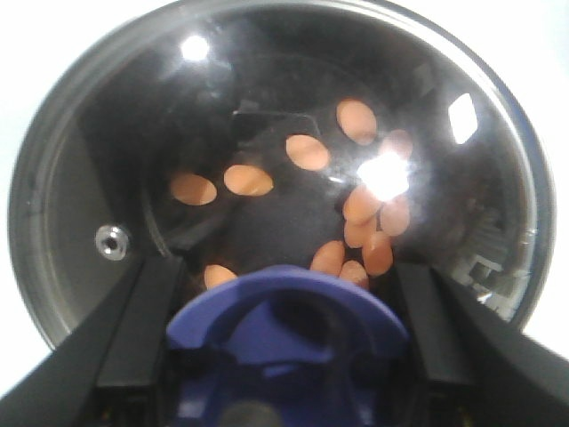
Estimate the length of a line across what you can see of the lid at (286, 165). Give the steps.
Actual size ≈ 19.4 cm
Opposite edges: (14, 178), (541, 153)
Apparent size = √((541 − 14)² + (178 − 153)²) = 528 px
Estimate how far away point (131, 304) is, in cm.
8.8
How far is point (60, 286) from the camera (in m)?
0.16
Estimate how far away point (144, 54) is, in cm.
17.5
